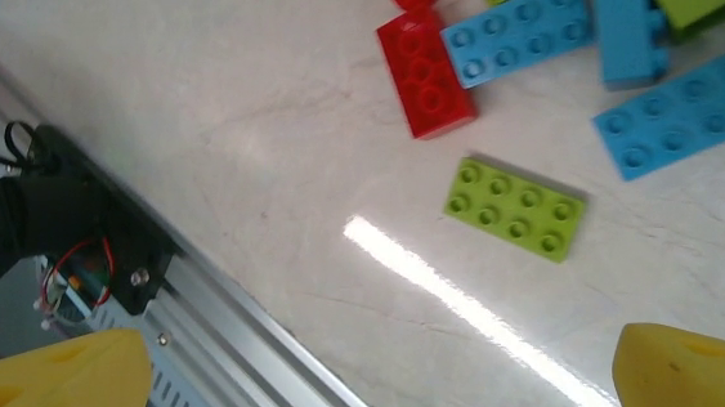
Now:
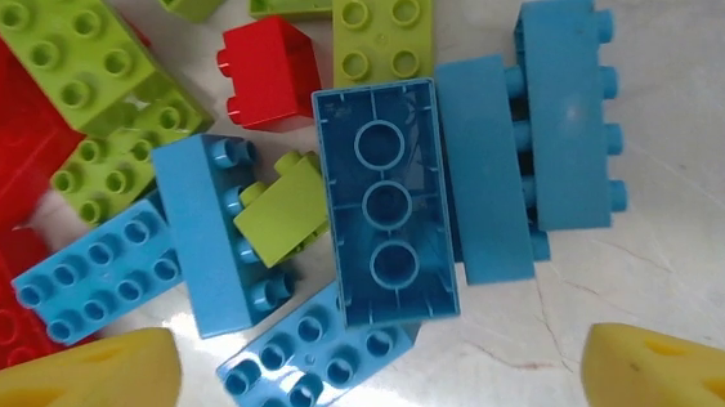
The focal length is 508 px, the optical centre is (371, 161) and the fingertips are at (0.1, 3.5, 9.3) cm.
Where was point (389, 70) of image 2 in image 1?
out of view
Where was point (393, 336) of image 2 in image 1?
out of view
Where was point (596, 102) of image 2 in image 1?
out of view
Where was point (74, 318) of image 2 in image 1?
[484, 63]
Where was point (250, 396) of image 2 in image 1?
[623, 137]
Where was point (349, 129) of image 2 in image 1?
out of view
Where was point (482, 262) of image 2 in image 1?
out of view
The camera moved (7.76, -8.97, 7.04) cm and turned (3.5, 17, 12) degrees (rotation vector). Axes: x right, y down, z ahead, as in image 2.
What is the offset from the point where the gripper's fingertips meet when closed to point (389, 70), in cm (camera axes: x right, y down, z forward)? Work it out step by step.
In image 1: out of view, so can't triangulate
Estimated depth ≈ 15.9 cm
Right of the camera = (x - centre x) · depth / focal length = (389 - 371) · 15.9 / 508 = 0.6 cm
Down from the camera = (y - centre y) · depth / focal length = (70 - 161) · 15.9 / 508 = -2.8 cm
From the fingertips = (right, down, depth) - fingertips = (0.6, -2.8, 15.9) - (0.1, 3.5, 9.3) = (0.5, -6.3, 6.6) cm
Between the fingers? no
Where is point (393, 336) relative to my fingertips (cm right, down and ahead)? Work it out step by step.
In image 1: out of view, so can't triangulate
Estimated depth ≈ 15.9 cm
Right of the camera = (x - centre x) · depth / focal length = (393 - 371) · 15.9 / 508 = 0.7 cm
Down from the camera = (y - centre y) · depth / focal length = (336 - 161) · 15.9 / 508 = 5.5 cm
From the fingertips = (right, down, depth) - fingertips = (0.7, 5.5, 15.9) - (0.1, 3.5, 9.3) = (0.6, 2.0, 6.6) cm
Between the fingers? no
